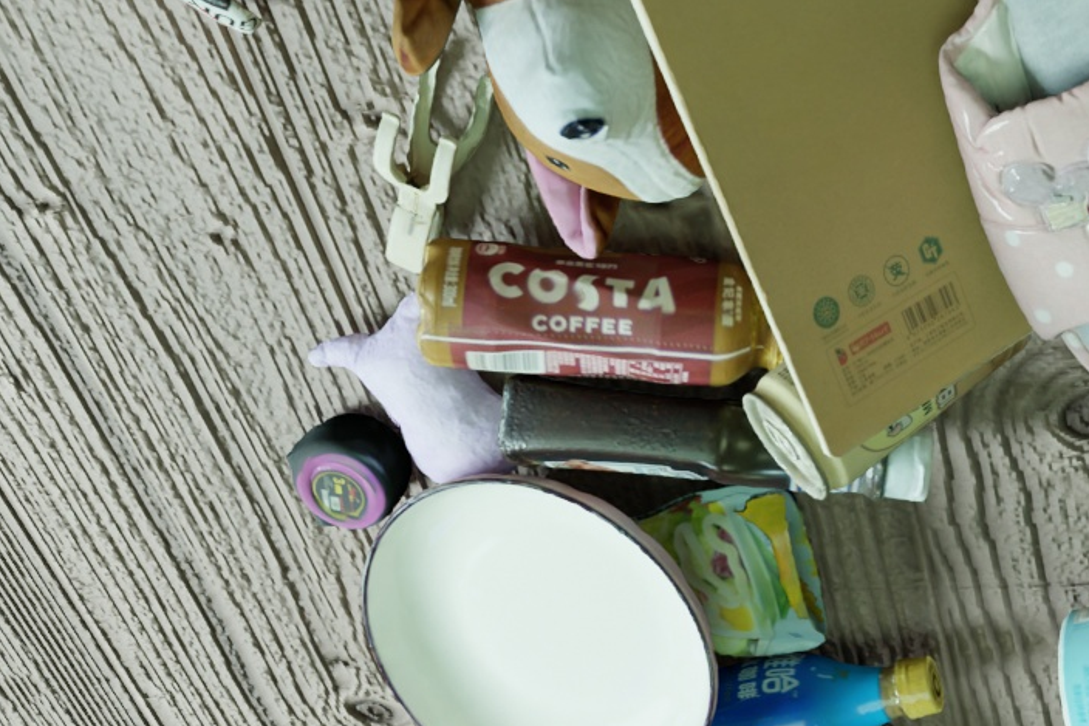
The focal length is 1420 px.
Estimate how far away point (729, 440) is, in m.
0.635
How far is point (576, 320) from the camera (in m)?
0.603
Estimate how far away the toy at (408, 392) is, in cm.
69.1
